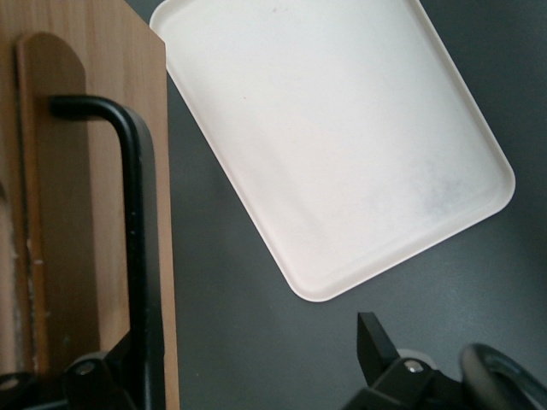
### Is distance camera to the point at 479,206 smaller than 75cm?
yes

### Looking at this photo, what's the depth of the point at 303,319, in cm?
roughly 38cm

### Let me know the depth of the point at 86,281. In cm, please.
roughly 13cm

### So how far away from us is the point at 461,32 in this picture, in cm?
roughly 34cm

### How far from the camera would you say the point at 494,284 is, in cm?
roughly 36cm

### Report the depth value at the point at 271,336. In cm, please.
roughly 39cm

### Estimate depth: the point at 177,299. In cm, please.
roughly 40cm

